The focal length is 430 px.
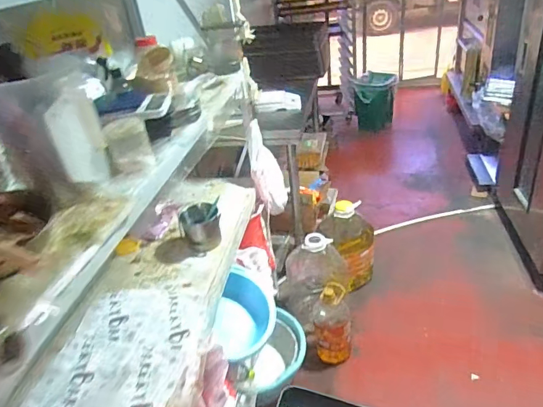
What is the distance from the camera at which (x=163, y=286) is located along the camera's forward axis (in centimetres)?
134.6

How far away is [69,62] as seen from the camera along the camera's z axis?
33.12 inches

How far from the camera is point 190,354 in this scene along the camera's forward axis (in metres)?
1.091

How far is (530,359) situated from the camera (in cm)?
167.1

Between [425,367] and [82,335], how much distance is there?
1275mm

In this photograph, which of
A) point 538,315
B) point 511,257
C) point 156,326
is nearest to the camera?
point 156,326

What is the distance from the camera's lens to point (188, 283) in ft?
4.421

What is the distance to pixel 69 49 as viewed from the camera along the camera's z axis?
117.5 centimetres

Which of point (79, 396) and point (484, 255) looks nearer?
point (79, 396)

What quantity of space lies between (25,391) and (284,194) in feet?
3.852

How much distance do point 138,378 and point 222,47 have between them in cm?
112.8

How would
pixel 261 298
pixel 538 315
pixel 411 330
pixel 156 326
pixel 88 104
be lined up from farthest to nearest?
pixel 538 315 → pixel 411 330 → pixel 261 298 → pixel 156 326 → pixel 88 104

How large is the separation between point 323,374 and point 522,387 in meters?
0.753

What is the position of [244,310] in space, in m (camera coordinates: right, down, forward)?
(-0.099, 0.389, 1.588)

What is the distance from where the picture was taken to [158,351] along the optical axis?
3.695ft

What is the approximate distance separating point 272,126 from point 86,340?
4.223 ft

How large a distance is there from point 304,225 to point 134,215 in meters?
1.380

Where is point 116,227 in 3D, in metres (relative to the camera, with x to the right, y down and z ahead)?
(-0.289, 0.045, 0.812)

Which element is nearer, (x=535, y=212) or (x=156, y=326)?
(x=156, y=326)

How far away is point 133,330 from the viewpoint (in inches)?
46.92

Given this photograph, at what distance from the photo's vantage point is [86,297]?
4.312ft

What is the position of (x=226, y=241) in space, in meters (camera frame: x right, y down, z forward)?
(-0.152, 0.127, 1.472)

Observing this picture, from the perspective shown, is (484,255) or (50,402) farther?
(484,255)
